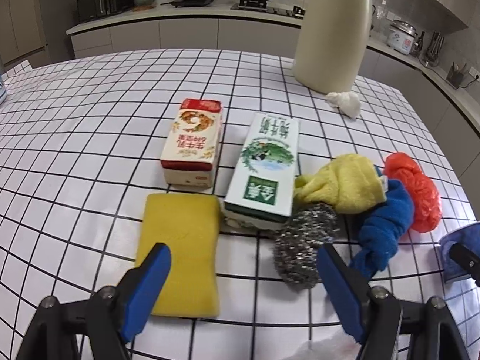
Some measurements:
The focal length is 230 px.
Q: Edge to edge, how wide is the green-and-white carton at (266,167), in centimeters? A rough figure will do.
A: Approximately 5 cm.
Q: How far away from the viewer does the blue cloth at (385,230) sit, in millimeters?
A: It's about 164 mm away.
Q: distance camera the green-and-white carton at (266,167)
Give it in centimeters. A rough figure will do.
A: Approximately 20 cm.
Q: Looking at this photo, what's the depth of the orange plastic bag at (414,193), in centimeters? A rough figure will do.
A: About 19 cm.
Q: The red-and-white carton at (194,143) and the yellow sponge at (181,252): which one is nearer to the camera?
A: The yellow sponge is nearer.
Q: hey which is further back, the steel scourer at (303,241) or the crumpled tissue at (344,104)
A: My answer is the crumpled tissue.
